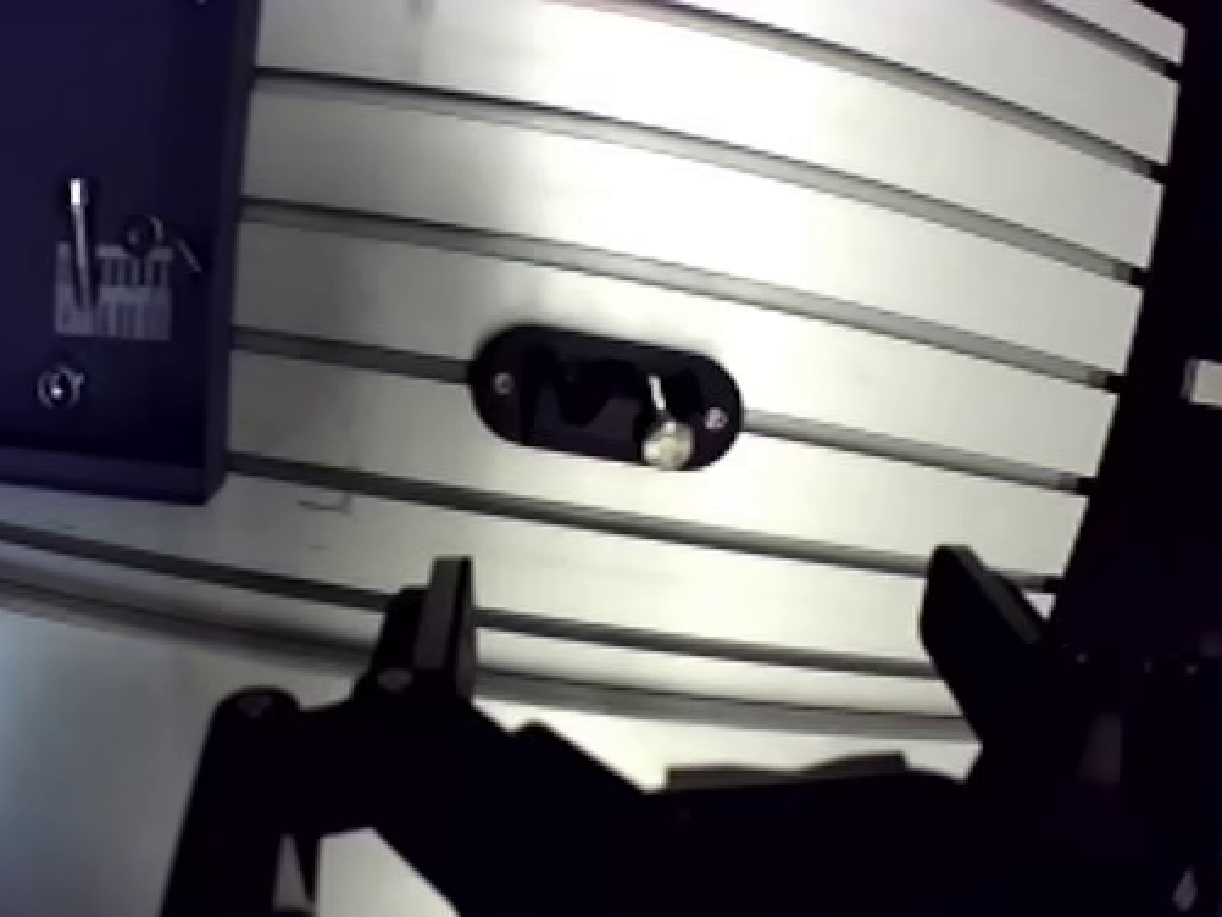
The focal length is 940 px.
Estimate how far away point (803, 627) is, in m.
0.391
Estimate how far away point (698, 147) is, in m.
0.338
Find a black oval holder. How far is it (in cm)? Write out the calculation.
Location: (552, 381)
Endpoints: (470, 376), (742, 420)
Apparent size = sqrt((742 - 470)^2 + (420 - 376)^2) = 276 px
True size ≈ 10.4 cm
Depth = focal length * true size / apparent size = 940 * 10.4 / 276 = 35.4 cm
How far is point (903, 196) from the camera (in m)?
0.346
